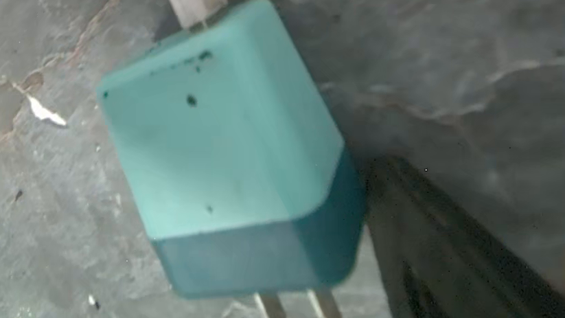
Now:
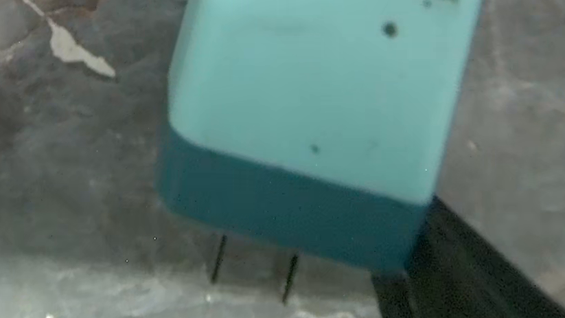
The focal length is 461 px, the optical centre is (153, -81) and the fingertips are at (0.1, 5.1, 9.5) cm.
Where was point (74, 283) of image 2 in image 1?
[93, 272]
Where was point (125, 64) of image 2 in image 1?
[68, 116]
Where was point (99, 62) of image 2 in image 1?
[56, 116]
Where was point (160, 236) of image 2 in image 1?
[128, 237]
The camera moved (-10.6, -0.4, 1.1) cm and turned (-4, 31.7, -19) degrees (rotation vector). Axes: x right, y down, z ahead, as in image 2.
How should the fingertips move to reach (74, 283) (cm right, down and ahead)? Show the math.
In image 1: (93, 272)
Lens distortion: small
With the camera's turn undone = (93, 272) rotated by (4, -31.7, 19) degrees = (-366, 240)
Disparity in x = -366 - 74 = -440 px
Pixels from centre = -366 - 153 = -519 px
Depth = (focal length · move right - pixels from centre · move ahead) / disparity = (461 · (-10.6) - (-519) · 1.1) / (-440) = (-4886.6 - (-570.9)) / (-440) = -4315.7 / (-440) = 9.8 cm
Right of the camera ≈ -1.7 cm
Down from the camera ≈ 7.2 cm
From the fingertips = (right, down, depth) - fingertips = (-1.7, 7.2, 9.8) - (0.1, 5.1, 9.5) = (-1.8, 2.1, 0.3) cm
Is that point where the fingertips would close? no
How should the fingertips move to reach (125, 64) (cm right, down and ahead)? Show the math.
In image 1: (68, 116)
Lens distortion: small
With the camera's turn undone = (68, 116) rotated by (4, -31.7, 19) degrees = (-338, 41)
Disparity in x = -338 - 125 = -463 px
Pixels from centre = -338 - 153 = -491 px
Depth = (focal length · move right - pixels from centre · move ahead) / disparity = (461 · (-10.6) - (-491) · 1.1) / (-463) = (-4886.6 - (-540.1)) / (-463) = -4346.5 / (-463) = 9.4 cm
Right of the camera ≈ -0.6 cm
Down from the camera ≈ 2.8 cm
From the fingertips = (right, down, depth) - fingertips = (-0.6, 2.8, 9.4) - (0.1, 5.1, 9.5) = (-0.7, -2.3, -0.1) cm
Is that point where the fingertips would close? no
